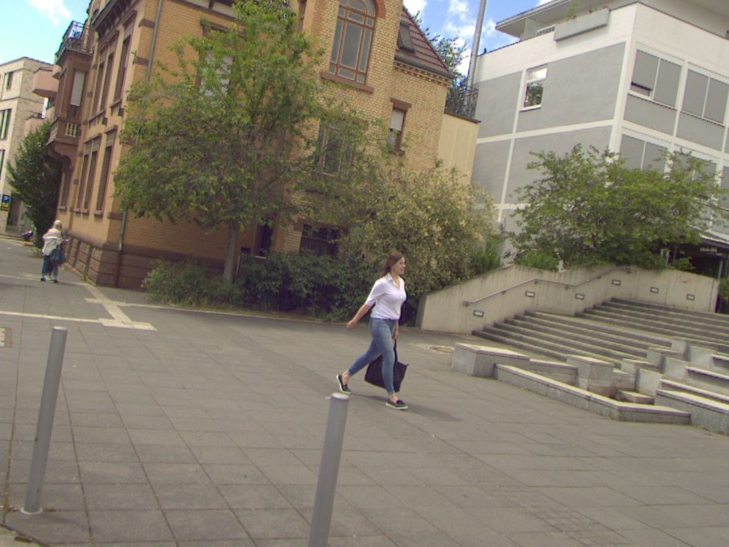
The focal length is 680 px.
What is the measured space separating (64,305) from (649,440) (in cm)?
1050

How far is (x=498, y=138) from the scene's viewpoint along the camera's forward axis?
3431cm

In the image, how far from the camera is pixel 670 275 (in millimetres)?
22214

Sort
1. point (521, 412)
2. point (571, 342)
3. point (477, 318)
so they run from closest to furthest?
point (521, 412) → point (571, 342) → point (477, 318)

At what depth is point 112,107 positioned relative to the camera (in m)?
21.2

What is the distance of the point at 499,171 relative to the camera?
3387 cm

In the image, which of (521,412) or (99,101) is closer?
(521,412)

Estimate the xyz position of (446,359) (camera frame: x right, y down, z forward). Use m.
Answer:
(1.58, 1.60, 13.42)

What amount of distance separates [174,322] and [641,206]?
14.0 meters

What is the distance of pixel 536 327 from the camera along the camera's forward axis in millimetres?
18390

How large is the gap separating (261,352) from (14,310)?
4454 mm

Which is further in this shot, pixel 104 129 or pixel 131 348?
pixel 104 129

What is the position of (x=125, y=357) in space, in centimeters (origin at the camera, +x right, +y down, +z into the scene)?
(-304, 103, 838)

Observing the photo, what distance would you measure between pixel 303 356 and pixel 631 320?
11801mm

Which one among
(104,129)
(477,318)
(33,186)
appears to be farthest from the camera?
(33,186)

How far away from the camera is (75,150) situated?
87.4 feet

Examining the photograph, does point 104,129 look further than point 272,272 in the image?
Yes

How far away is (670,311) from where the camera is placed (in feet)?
63.7

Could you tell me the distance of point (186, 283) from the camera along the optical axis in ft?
53.6

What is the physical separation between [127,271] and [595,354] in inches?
506

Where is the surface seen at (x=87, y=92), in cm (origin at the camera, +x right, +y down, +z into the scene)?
(-1130, -709, 2659)

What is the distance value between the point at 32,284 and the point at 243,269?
5548 mm

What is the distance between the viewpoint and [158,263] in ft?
58.4
